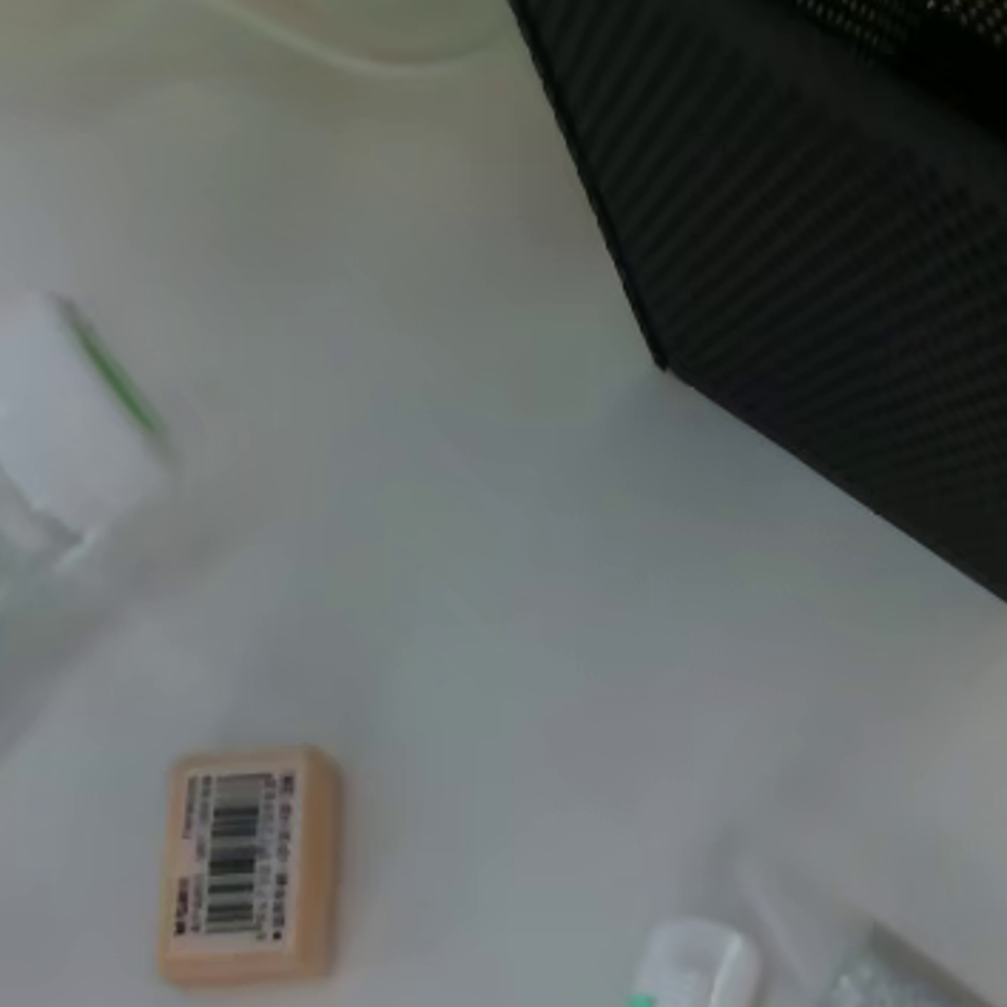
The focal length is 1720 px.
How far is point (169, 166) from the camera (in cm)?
29.5
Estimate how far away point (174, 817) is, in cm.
24.1
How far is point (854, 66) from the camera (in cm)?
15.1
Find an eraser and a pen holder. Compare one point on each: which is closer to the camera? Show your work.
Eraser: pixel (254, 817), depth ≈ 23.9 cm
Pen holder: pixel (957, 231), depth ≈ 16.1 cm
Compare the depths: 16.1 < 23.9
Closer to the camera: pen holder
